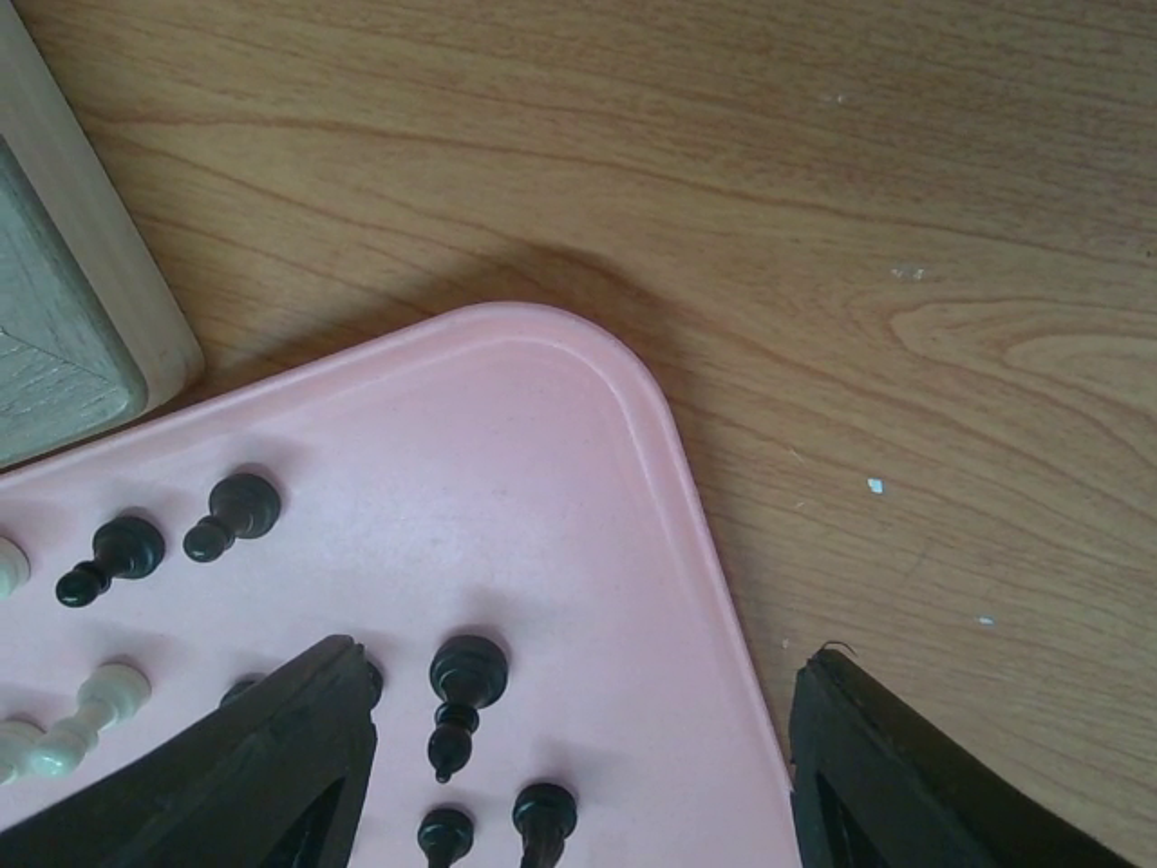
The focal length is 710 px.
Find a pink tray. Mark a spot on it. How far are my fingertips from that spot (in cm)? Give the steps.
Where the fingertips would meet: at (587, 684), depth ≈ 9.5 cm
Pink tray: at (479, 471), depth ≈ 16.2 cm
Forward = object depth - fingertip depth = 16.2 - 9.5 = 6.7 cm
Right of the fingertips ≈ -2.4 cm
Down from the fingertips ≈ -2.5 cm
Total distance = √(forward² + right² + down²) = √(6.7² + (-2.4)² + (-2.5)²) = 7.5 cm
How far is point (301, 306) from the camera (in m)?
0.154
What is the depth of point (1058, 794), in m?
0.191
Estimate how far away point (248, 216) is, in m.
0.147
